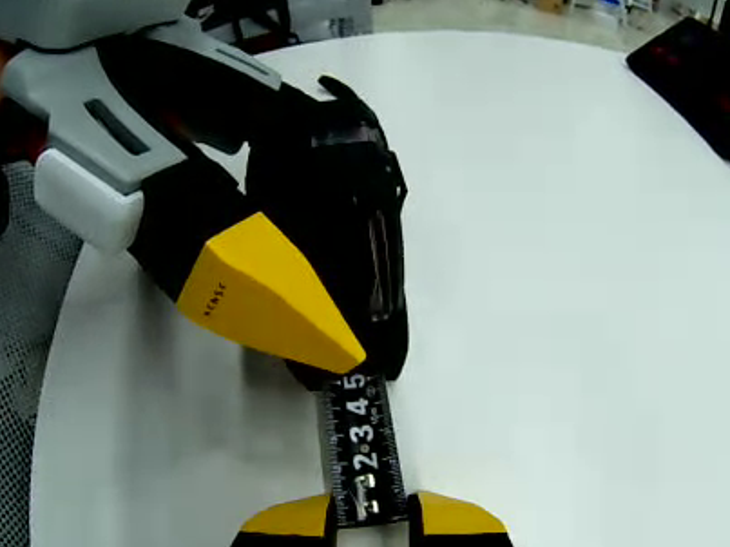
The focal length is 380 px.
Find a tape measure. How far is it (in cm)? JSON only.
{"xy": [363, 468], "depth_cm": 11.8}
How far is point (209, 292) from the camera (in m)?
0.09
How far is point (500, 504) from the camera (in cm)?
11.9
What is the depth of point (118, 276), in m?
0.19
